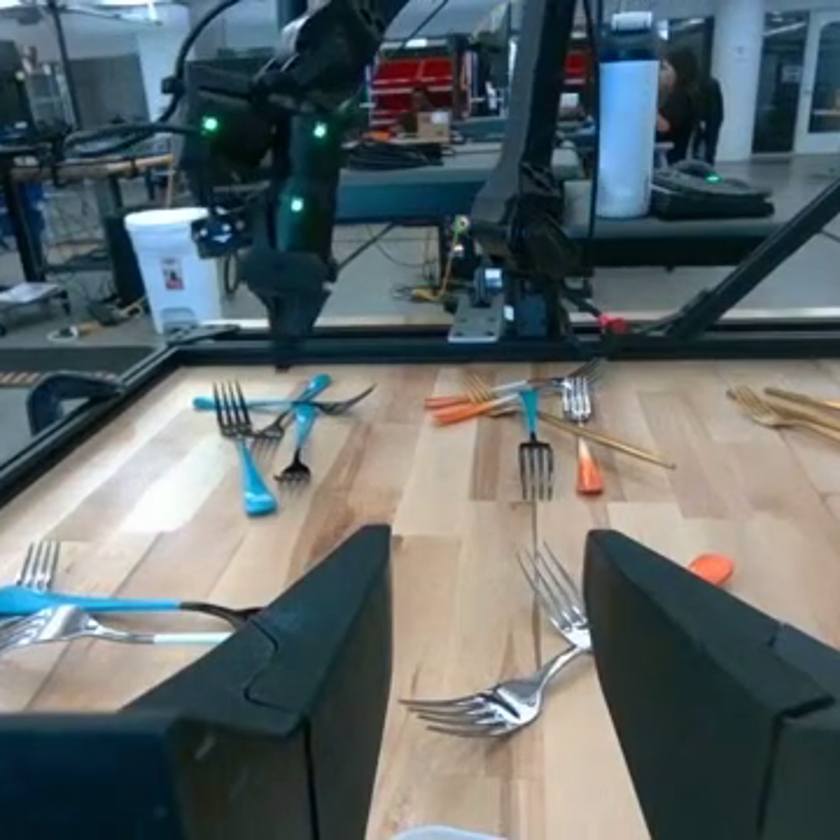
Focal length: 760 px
How far ahead along the tool axis is the handle located at column 257, row 493 from the TCP? Use centimeters. Format: JSON Answer: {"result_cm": 36.1}
Is the handle located at column 257, row 493 to the gripper's left or to its right? Format: JSON Answer: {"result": "left"}
